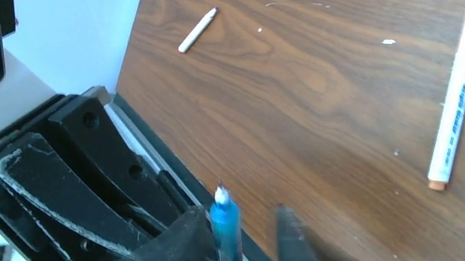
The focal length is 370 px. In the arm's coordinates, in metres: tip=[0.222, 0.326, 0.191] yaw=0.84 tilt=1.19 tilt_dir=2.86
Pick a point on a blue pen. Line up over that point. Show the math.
Blue pen: at (224, 214)
Going straight down, the gripper lands at: (419, 211)
Gap right in the image ~ 0.021 m, ignoring height (the point only appears left of the landing spot because of the viewpoint)
Gap up in the image ~ 0.000 m
Image right, in the arm's axes = (cos(yaw), sin(yaw)) = (cos(0.84), sin(0.84)) = (0.667, 0.745)
Image up, in the arm's axes = (-sin(yaw), cos(yaw)) = (-0.745, 0.667)
Move = gap right * image right + gap up * image up = 0.021 * (0.667, 0.745) + 0.000 * (-0.745, 0.667) = (0.014, 0.016) m
Goal = tip + move = (0.222, 0.326) + (0.014, 0.016) = (0.236, 0.342) m
Distance to move = sqrt(0.014**2 + 0.016**2) = 0.021 m
Lined up already (within 0.02 m)? 0.021 >= 0.02, so no
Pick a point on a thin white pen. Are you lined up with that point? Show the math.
Thin white pen: at (208, 18)
Going straight down, the gripper lands at: (419, 211)
Gap right in the image ~ -0.234 m
Gap up in the image ~ 0.237 m
Image right, in the arm's axes = (cos(yaw), sin(yaw)) = (cos(0.84), sin(0.84)) = (0.667, 0.745)
Image up, in the arm's axes = (-sin(yaw), cos(yaw)) = (-0.745, 0.667)
Move = gap right * image right + gap up * image up = -0.234 * (0.667, 0.745) + 0.237 * (-0.745, 0.667) = (-0.333, -0.016) m
Goal = tip + move = (0.222, 0.326) + (-0.333, -0.016) = (-0.111, 0.310) m
Distance to move = sqrt((-0.333)**2 + (-0.016)**2) = 0.333 m
Lined up (within 0.02 m)? 0.333 >= 0.02, so no
